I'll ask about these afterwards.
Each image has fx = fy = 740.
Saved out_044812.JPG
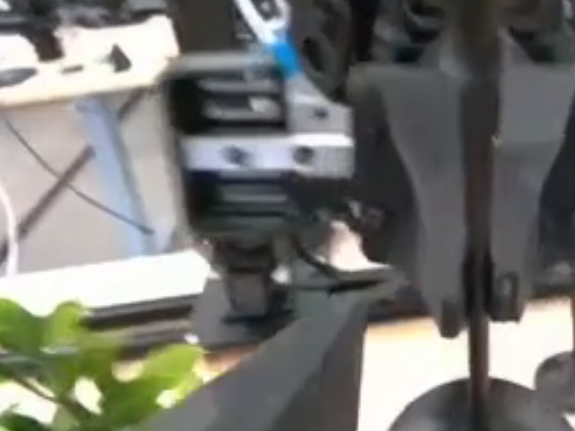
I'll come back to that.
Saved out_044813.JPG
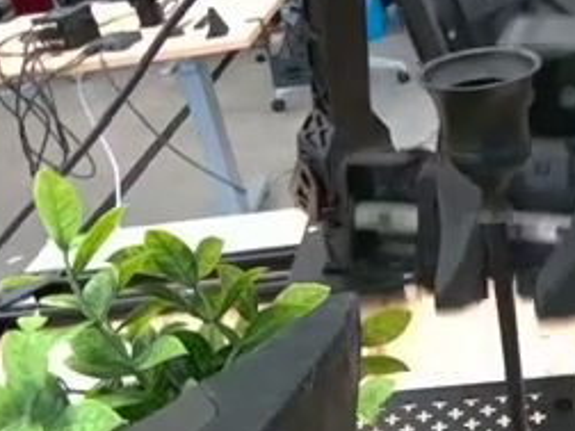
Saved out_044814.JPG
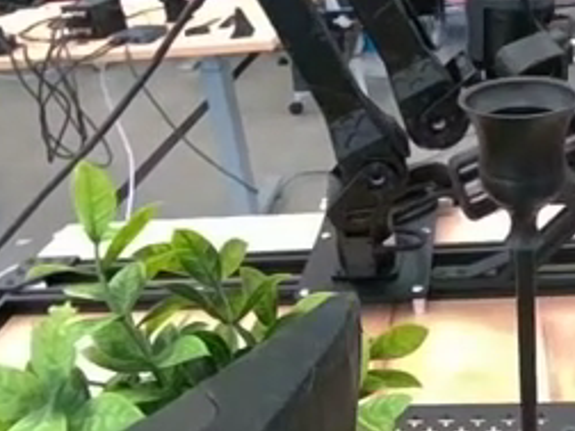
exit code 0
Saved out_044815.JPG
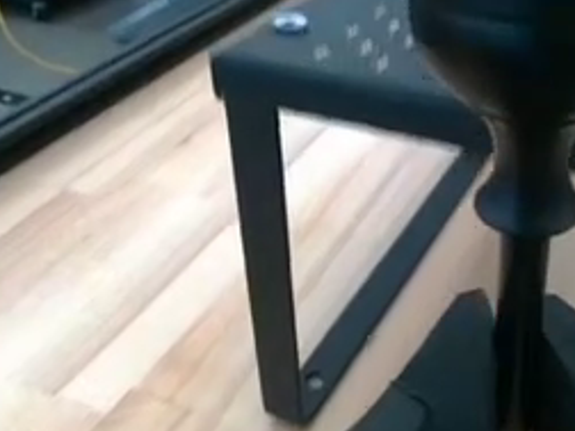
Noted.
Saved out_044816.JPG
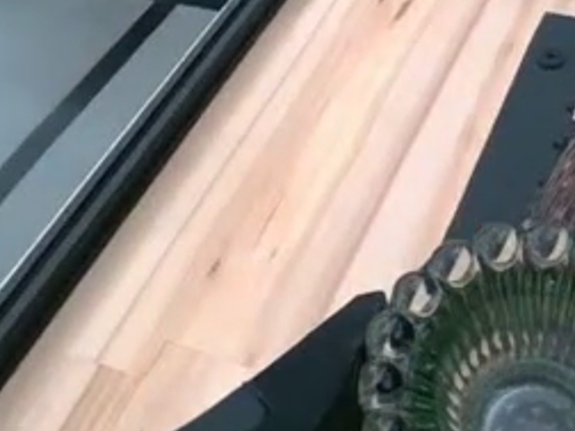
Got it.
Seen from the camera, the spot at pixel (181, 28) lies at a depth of 78.1 inches.
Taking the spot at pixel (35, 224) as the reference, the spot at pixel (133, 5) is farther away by 16.0 inches.
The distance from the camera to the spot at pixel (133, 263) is 16.1 inches.
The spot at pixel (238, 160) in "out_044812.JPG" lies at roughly 9.4 inches from the camera.
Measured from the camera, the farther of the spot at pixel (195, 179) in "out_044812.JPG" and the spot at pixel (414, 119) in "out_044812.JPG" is the spot at pixel (195, 179) in "out_044812.JPG".
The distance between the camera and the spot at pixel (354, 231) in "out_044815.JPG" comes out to 13.8 inches.
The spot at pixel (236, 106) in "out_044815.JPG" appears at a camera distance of 7.4 inches.
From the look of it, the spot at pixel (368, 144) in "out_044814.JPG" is 25.7 inches from the camera.
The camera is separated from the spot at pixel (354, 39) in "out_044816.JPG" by 18.7 inches.
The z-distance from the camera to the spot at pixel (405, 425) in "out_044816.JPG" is 3.4 inches.
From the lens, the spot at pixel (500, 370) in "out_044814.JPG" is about 23.3 inches away.
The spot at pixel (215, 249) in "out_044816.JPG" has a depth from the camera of 15.8 inches.
